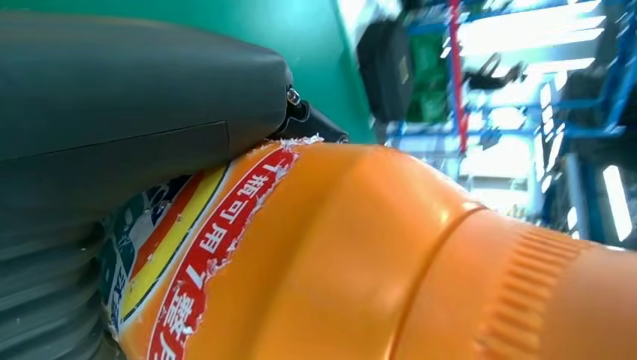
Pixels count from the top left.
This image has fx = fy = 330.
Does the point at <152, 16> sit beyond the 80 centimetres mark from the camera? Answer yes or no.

No.

